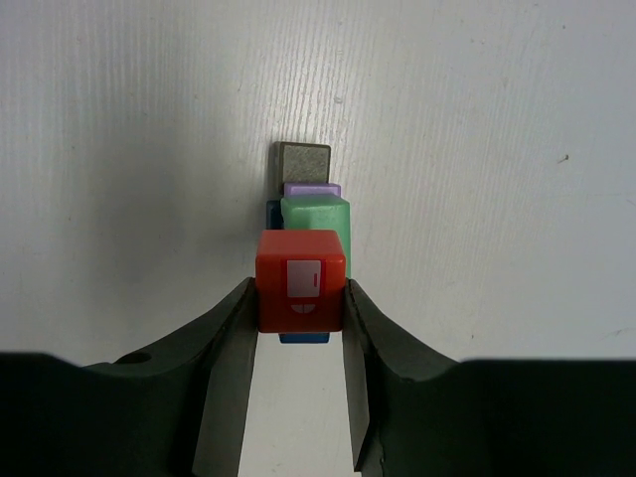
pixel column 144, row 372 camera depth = 6.2cm
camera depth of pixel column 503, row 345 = 31.9cm
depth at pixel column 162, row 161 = 23.0cm
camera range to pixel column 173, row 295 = 25.2cm
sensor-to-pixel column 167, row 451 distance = 6.3cm
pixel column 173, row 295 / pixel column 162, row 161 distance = 8.5cm
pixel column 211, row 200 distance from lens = 24.2cm
